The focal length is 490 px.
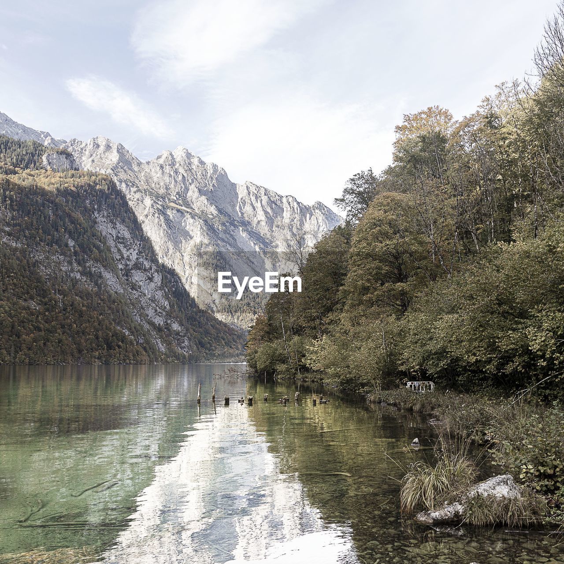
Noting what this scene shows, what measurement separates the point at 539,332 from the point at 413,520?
34.0ft

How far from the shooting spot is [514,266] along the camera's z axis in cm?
2175

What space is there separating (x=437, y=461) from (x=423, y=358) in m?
14.9

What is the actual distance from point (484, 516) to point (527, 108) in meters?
45.9

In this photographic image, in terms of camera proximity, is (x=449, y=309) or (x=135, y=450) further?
(x=449, y=309)

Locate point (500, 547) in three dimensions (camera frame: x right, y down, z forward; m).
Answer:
(4.42, 5.37, 9.96)

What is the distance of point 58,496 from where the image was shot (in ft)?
49.6

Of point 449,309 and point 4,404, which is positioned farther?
point 4,404

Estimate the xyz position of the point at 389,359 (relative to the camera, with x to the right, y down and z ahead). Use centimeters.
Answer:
(855, 619, 3919)

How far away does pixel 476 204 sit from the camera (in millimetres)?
43750

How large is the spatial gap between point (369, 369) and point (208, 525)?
94.8 ft

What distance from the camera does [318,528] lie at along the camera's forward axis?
38.8 ft

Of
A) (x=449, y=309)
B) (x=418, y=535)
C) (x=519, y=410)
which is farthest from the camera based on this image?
(x=449, y=309)

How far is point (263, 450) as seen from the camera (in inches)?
875

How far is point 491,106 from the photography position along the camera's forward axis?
68.0m

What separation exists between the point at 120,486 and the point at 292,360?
5792cm

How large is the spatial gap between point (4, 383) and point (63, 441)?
187 feet

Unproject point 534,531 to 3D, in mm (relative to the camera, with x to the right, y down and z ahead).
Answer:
(5464, 5397, 10656)

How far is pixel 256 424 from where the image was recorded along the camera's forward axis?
1230 inches

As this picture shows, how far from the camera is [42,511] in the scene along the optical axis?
13.6 metres

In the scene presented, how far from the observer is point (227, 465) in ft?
63.4

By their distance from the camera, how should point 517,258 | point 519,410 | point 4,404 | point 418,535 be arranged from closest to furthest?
point 418,535
point 519,410
point 517,258
point 4,404

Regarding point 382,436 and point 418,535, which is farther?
point 382,436
